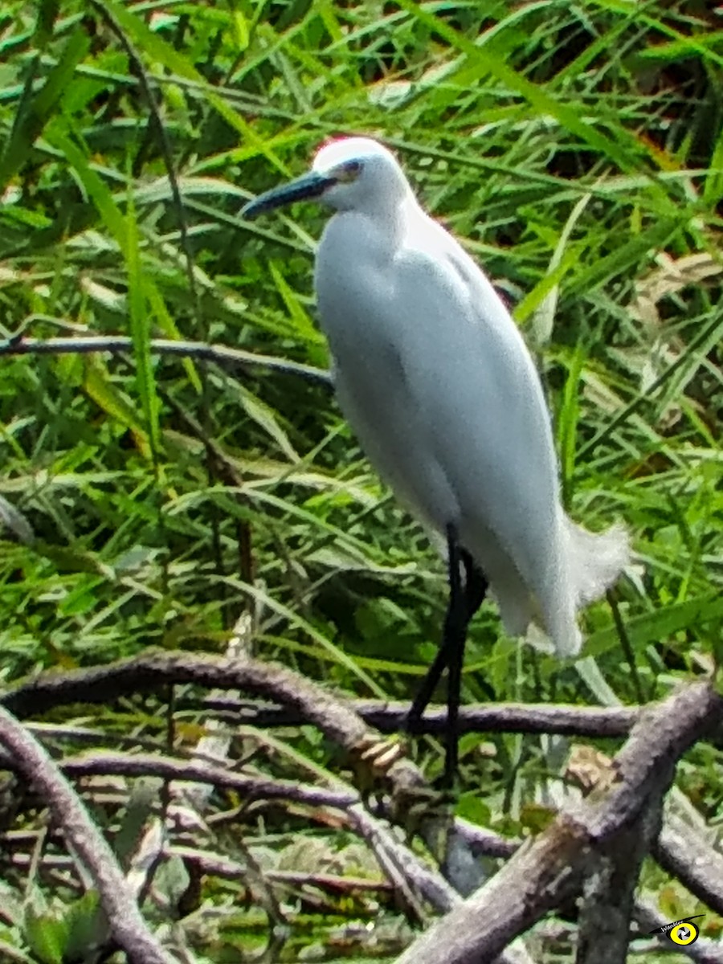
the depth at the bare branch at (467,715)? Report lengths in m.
1.97 meters

